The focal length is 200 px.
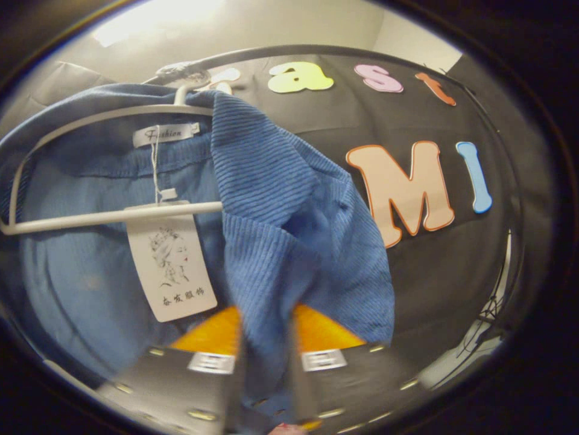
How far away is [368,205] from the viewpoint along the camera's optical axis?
467 millimetres

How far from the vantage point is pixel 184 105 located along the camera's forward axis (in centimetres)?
12.2

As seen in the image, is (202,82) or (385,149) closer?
(202,82)

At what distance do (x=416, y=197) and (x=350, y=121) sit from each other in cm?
31.3

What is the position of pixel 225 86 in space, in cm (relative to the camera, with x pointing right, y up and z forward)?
(-22.0, 57.2, 54.6)

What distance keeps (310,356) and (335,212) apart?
15.6cm

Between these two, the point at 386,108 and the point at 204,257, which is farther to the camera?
the point at 386,108

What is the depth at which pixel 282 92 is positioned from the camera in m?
0.546

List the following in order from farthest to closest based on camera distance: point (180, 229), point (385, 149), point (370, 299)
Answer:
point (385, 149)
point (370, 299)
point (180, 229)

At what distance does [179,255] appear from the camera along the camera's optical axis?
111 millimetres

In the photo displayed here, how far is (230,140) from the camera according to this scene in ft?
0.399

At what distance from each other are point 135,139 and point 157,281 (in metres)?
0.126

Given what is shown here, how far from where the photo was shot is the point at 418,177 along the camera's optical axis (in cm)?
46.0

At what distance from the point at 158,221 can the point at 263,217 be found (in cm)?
7.0

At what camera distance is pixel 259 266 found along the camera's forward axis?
118mm

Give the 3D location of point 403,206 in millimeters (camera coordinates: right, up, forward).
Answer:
(312, 34, 460)

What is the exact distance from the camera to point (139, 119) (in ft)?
0.334

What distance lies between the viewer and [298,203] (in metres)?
0.136

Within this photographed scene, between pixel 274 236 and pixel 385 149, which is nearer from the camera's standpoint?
pixel 274 236

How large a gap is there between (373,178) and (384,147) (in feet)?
0.409

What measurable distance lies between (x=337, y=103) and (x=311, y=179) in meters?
0.562

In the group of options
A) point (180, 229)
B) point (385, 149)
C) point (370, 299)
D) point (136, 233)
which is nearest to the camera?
point (136, 233)

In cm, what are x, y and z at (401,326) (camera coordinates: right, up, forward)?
(35.4, -36.3, 42.1)
